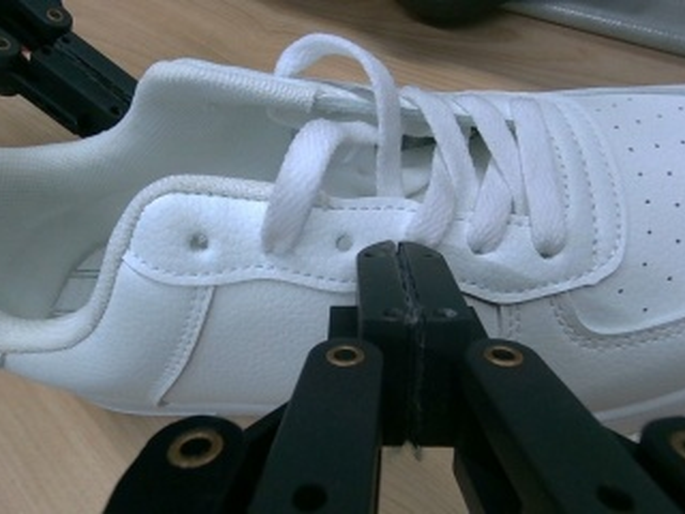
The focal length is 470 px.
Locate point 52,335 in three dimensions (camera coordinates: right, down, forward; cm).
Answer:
(-7.8, 2.1, 12.7)

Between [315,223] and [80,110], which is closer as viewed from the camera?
[315,223]

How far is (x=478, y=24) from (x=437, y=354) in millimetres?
217

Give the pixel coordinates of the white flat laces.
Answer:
(454, 161)

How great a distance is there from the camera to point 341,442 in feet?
0.176

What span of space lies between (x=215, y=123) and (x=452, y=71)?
0.138 metres

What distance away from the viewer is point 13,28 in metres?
0.160

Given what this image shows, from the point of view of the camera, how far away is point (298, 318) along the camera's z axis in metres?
0.116

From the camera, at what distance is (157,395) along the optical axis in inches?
5.18

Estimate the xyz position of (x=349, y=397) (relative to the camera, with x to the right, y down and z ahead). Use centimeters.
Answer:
(0.1, 1.9, 6.2)

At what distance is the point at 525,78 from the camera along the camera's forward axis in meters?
0.214

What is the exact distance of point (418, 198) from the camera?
13.5 centimetres

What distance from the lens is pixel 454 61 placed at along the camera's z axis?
23.1cm

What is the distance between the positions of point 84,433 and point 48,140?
195 mm

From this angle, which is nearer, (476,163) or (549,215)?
(549,215)

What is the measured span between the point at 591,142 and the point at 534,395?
0.099 m

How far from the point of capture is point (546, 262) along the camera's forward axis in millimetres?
113

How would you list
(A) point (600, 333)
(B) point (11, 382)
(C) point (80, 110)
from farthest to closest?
1. (B) point (11, 382)
2. (C) point (80, 110)
3. (A) point (600, 333)
